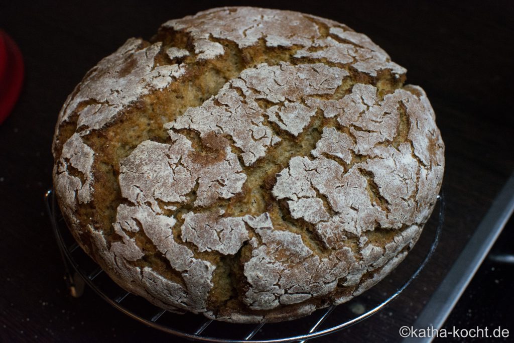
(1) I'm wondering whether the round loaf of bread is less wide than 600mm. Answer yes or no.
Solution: yes
